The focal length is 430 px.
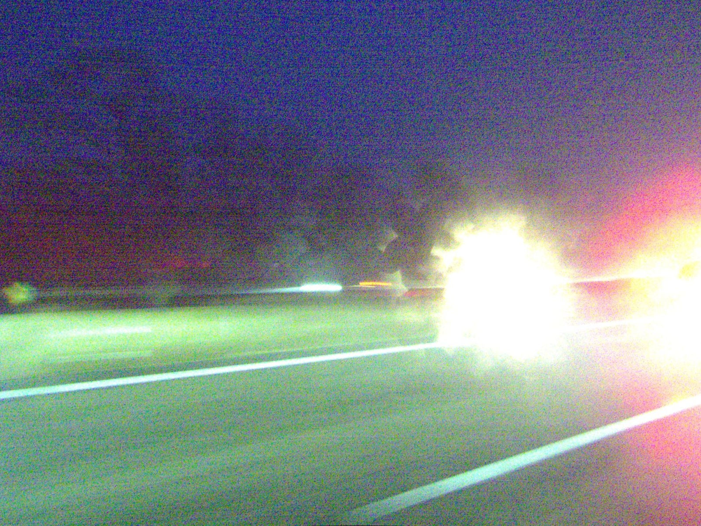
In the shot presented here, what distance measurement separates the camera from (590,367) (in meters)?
6.02

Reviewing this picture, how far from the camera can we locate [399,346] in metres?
7.68

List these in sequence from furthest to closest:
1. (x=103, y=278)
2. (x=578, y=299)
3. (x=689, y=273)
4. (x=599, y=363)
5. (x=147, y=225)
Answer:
(x=147, y=225)
(x=103, y=278)
(x=578, y=299)
(x=689, y=273)
(x=599, y=363)

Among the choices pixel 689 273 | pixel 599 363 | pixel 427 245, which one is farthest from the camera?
pixel 427 245

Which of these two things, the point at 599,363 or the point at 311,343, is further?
the point at 311,343

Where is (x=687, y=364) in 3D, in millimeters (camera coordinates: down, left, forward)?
(1426, -4963, 6237)

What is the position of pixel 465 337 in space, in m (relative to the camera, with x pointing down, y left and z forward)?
(1.40, -2.26, 8.43)

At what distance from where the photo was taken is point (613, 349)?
23.3ft

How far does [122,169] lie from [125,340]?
160ft

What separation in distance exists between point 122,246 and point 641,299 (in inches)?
1414

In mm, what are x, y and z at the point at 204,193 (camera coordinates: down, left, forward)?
(-5814, 12620, 37653)

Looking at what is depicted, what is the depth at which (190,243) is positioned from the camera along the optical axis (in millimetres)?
48946

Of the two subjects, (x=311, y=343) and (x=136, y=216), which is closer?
(x=311, y=343)

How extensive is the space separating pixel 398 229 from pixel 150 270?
1682 inches

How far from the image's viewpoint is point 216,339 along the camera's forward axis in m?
6.88

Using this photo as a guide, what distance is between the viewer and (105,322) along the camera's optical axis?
6238 mm

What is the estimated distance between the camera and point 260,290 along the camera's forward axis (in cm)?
1025

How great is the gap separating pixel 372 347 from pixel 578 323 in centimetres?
601

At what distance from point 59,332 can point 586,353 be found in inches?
305

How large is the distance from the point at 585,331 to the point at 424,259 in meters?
58.6

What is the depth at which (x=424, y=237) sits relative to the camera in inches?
2635

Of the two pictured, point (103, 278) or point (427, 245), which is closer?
point (103, 278)

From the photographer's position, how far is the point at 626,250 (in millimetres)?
9467
